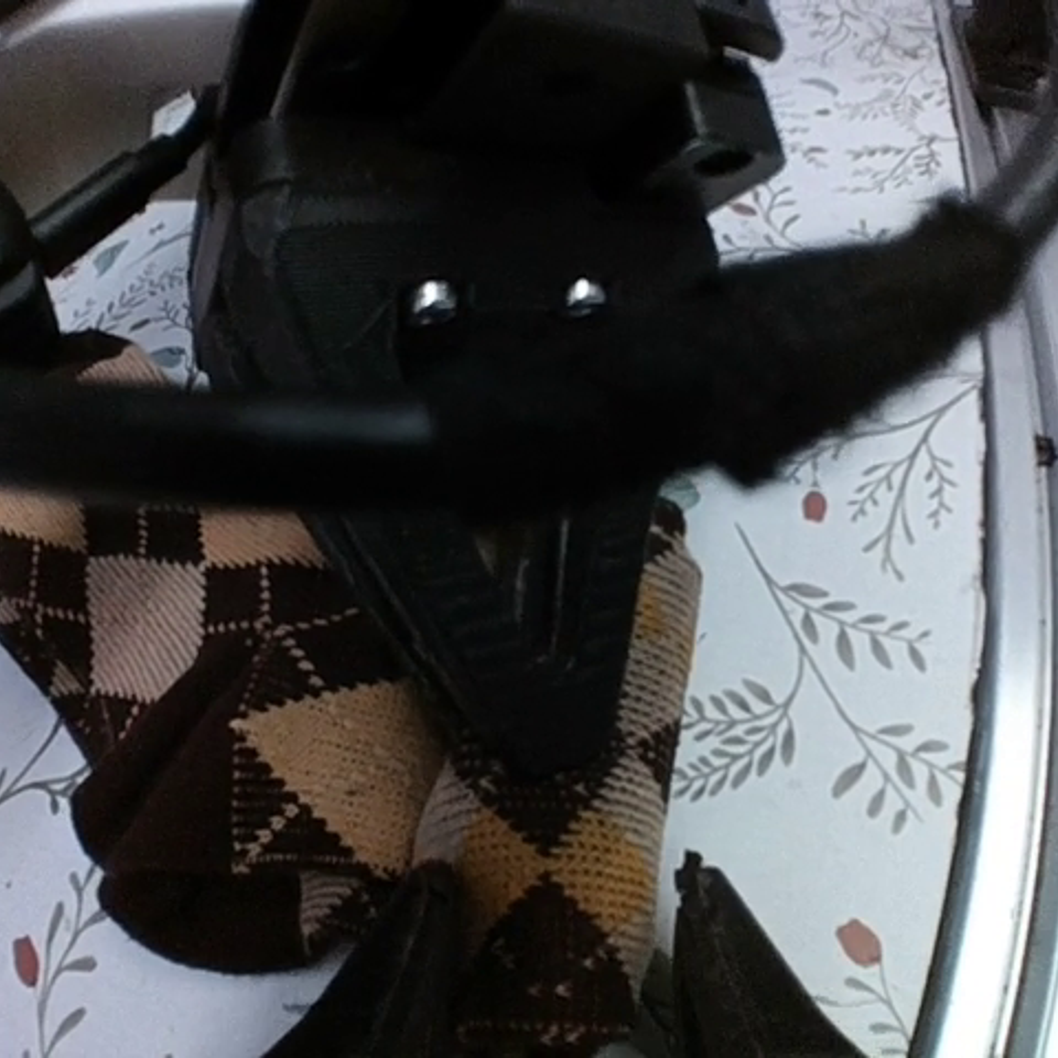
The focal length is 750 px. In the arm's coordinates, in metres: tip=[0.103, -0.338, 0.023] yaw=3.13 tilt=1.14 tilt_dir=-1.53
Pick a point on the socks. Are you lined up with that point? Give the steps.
Socks: at (265, 706)
Going straight down, the gripper lands at: (568, 898)
Gap right in the picture: about -0.048 m
Gap up in the picture: about 0.027 m
Picture right, in the arm's axes = (cos(yaw), sin(yaw)) = (cos(3.13), sin(3.13)) = (-1.000, 0.012)
Picture up, in the arm's axes = (-sin(yaw), cos(yaw)) = (-0.012, -1.000)
Move = gap right * picture right + gap up * picture up = -0.048 * (-1.000, 0.012) + 0.027 * (-0.012, -1.000) = (0.048, -0.028) m
Goal = tip + move = (0.103, -0.338) + (0.048, -0.028) = (0.151, -0.366) m
Distance to move = sqrt(0.048^2 + (-0.028)^2) = 0.056 m
Lined up (within 0.02 m)? 0.056 >= 0.02, so no
